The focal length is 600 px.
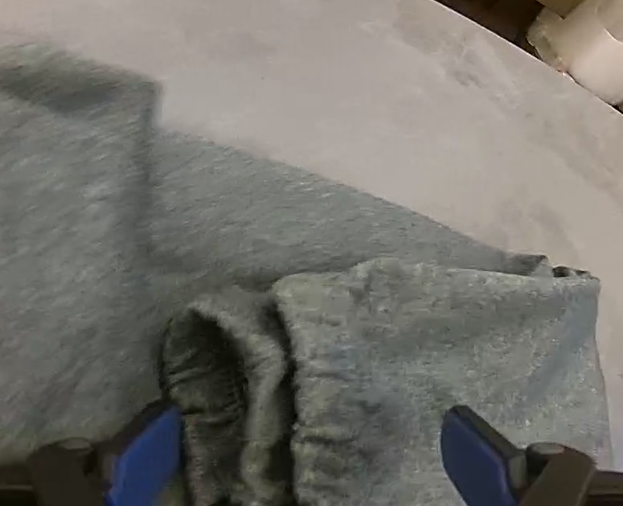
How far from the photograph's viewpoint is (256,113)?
265mm

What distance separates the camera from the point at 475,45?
16.53 inches

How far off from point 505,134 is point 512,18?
1.464 meters

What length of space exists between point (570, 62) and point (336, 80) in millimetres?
1492

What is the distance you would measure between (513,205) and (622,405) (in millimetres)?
136

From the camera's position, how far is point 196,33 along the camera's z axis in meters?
0.272

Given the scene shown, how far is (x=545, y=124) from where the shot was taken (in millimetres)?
419

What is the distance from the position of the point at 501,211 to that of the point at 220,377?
8.98 inches

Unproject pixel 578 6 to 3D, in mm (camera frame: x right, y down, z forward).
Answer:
(742, -695, 1459)

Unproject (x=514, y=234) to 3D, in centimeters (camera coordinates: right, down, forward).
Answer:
(11.5, -1.1, 32.7)

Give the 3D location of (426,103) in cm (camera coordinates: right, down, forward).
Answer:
(6.8, -8.9, 34.4)

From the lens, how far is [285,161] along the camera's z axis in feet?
0.856

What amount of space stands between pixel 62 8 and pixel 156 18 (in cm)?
4.6

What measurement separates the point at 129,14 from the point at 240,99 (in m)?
0.068

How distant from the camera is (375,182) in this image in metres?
0.284

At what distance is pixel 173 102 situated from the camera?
24.4cm

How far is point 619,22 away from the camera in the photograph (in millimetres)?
1392

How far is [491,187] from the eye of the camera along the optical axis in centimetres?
33.6
